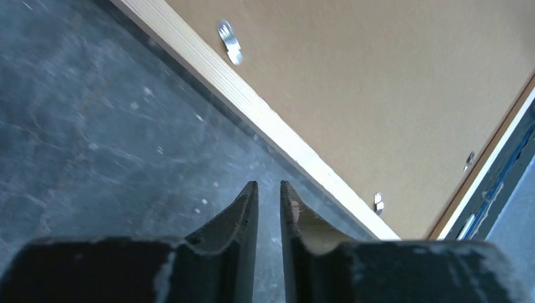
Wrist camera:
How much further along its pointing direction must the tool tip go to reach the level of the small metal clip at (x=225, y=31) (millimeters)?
Approximately 68 mm.

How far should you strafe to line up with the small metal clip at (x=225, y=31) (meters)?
0.02 m to the left.

